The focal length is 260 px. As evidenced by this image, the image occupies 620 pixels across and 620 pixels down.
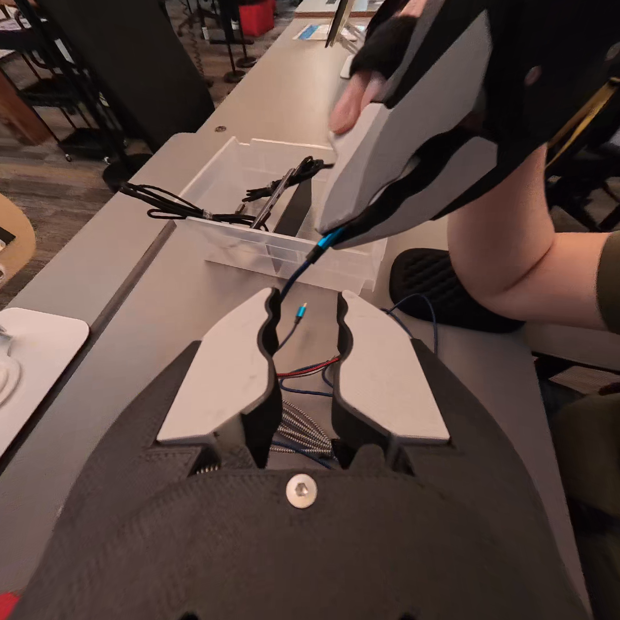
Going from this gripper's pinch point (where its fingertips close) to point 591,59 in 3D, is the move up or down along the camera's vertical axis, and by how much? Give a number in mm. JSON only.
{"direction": "up", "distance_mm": 94}

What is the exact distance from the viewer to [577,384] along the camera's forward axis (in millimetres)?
934

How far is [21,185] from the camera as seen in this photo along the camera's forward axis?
183.4 centimetres

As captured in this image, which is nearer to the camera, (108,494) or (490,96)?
(108,494)

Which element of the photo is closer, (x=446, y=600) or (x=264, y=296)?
(x=446, y=600)

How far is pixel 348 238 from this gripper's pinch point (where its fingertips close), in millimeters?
36

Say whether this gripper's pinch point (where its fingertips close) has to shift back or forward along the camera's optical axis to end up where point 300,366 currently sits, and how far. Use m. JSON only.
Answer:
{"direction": "forward", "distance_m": 0.192}

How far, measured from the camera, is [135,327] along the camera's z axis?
37.4 cm

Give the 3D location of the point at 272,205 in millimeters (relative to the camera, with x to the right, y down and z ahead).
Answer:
(-59, -162, 402)

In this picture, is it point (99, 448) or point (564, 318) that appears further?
point (564, 318)

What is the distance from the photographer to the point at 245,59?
285.4 cm

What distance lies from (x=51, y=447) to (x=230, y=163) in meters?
0.467

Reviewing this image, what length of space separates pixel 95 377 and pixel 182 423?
36.9cm

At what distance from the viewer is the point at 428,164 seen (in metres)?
0.130

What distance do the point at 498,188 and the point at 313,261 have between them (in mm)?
204

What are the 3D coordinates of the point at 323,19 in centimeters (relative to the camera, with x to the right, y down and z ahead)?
(6.6, -142.5, 127.5)

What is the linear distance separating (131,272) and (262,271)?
22.0 centimetres

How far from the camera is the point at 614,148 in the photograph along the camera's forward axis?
0.521 m

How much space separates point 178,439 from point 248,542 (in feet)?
0.098

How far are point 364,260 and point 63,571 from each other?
0.301 m

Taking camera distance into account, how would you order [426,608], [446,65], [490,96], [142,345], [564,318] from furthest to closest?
[142,345] > [564,318] > [490,96] > [446,65] > [426,608]

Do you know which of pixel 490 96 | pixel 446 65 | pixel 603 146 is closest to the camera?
pixel 446 65

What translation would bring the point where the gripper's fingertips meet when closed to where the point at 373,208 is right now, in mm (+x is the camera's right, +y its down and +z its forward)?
(34, -45, -7)

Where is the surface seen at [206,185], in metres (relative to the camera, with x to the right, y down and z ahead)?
(-0.163, -0.197, 0.410)

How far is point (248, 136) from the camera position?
712mm

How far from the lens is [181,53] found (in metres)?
0.881

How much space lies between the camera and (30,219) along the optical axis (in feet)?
5.371
